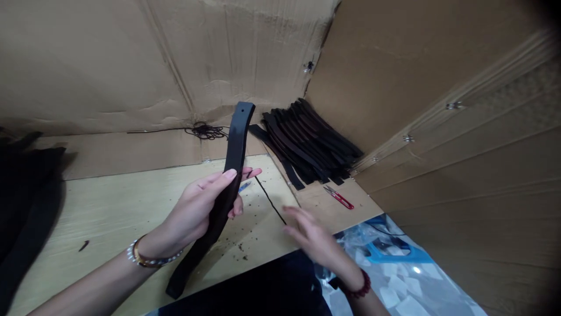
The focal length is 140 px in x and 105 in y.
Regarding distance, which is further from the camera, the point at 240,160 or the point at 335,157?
the point at 335,157

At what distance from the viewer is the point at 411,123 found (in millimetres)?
259

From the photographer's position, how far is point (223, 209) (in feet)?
0.622

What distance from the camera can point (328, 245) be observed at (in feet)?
0.778

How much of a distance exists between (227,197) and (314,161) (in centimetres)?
28.8

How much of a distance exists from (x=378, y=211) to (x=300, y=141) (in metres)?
0.350

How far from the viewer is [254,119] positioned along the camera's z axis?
23.72 inches

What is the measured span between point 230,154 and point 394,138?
33.8cm

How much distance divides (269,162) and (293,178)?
0.113 meters

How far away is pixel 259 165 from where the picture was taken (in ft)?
1.493

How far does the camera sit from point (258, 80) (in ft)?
1.507

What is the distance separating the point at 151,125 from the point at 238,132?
49.1 centimetres

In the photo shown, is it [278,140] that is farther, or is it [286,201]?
[278,140]

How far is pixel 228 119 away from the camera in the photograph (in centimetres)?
55.0

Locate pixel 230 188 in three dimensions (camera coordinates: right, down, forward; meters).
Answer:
(-0.066, 0.054, 0.186)

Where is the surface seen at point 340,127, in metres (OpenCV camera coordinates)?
(0.203, -0.137, 0.456)

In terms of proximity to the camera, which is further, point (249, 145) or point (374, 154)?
point (249, 145)

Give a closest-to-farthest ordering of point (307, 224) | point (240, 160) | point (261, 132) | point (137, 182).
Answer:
point (240, 160), point (307, 224), point (137, 182), point (261, 132)

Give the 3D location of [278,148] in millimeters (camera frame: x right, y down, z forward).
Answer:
(-1, -49, 467)

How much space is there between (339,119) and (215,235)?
498 millimetres

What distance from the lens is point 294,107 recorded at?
0.563m

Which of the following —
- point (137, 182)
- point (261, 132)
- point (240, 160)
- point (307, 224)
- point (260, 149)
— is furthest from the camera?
point (261, 132)

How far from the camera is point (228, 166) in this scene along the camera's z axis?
0.191 m
